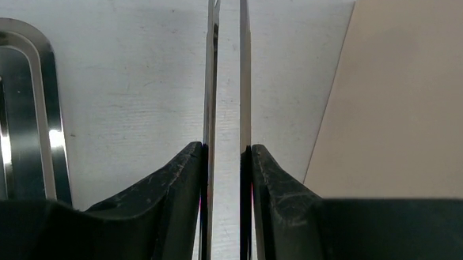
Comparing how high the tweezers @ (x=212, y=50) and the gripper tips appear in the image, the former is higher.
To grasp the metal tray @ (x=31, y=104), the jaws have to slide left.
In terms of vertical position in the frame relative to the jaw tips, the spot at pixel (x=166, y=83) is further up.
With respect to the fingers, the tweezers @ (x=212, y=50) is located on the left.
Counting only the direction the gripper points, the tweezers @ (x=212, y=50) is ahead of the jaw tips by 16.6 centimeters.
